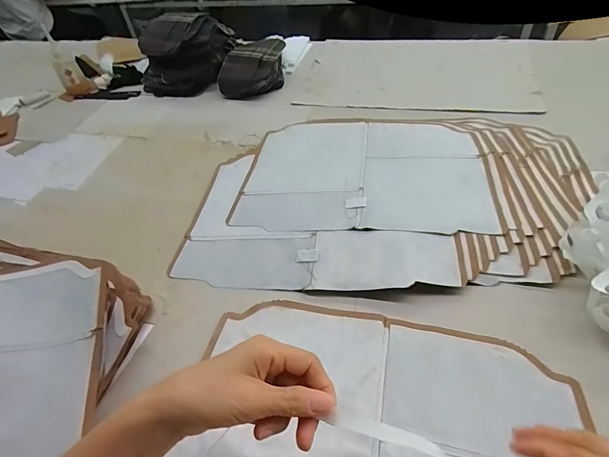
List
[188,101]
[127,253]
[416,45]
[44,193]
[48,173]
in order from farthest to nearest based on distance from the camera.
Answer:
1. [416,45]
2. [188,101]
3. [48,173]
4. [44,193]
5. [127,253]

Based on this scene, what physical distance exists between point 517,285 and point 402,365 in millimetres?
197

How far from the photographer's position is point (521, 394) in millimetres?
394

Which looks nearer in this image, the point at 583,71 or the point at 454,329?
the point at 454,329

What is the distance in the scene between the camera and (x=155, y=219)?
0.688 m

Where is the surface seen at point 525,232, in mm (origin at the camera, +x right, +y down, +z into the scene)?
(311, 6, 523)

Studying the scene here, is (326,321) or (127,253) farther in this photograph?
(127,253)

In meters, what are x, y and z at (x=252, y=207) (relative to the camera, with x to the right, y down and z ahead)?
(-0.090, -0.036, 0.630)

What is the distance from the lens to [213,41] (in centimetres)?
100.2

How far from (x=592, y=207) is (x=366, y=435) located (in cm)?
43.1

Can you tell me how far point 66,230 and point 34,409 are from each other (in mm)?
367

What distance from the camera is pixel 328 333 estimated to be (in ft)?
1.516

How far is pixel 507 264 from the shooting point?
49.6cm

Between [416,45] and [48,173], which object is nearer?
[48,173]

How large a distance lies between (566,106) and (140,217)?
0.896 m

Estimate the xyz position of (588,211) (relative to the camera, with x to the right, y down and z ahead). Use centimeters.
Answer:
(38.9, -2.4, 50.9)

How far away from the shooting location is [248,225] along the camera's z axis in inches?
23.59

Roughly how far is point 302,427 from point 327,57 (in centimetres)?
103.2

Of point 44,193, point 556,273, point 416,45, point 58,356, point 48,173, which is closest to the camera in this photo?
point 58,356

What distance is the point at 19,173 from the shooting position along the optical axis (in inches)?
33.53

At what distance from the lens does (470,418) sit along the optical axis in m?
0.381

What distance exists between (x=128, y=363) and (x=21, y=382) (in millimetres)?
106

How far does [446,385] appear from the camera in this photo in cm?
40.7
